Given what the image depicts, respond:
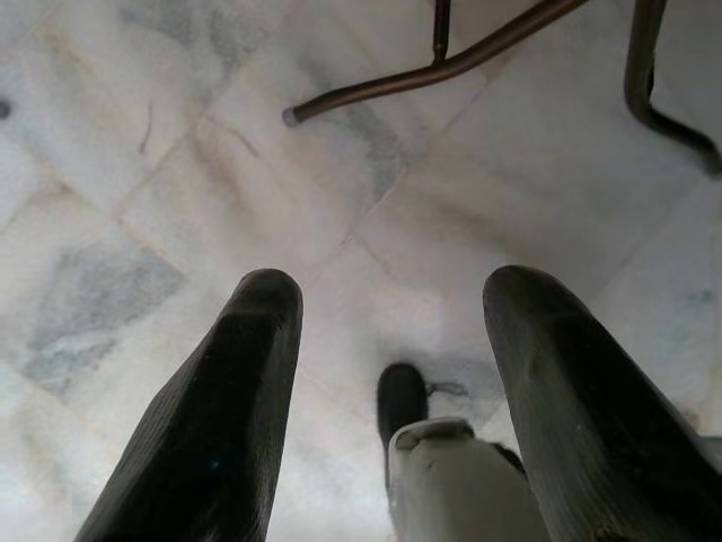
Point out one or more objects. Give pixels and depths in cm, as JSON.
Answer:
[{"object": "pale tiled floor", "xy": [170, 171], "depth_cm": 66.7}]

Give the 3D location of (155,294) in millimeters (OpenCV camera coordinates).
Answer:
(-298, 34, 653)

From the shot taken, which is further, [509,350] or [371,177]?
[371,177]

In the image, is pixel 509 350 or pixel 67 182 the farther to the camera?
pixel 67 182

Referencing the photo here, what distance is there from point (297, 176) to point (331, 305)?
0.632ft

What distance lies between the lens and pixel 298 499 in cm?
63.3

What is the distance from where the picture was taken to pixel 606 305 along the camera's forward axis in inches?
25.96

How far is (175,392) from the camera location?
61 mm

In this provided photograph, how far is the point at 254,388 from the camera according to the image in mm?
62

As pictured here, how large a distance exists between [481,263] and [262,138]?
14.41 inches

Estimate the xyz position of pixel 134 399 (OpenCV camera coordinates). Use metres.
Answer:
(-0.325, 0.182, 0.646)

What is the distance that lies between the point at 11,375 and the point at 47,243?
0.633 ft

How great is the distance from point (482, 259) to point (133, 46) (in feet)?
1.976

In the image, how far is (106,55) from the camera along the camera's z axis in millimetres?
678

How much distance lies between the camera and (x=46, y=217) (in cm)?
66.0

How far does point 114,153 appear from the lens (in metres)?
0.669

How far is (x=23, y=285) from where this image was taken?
653 mm
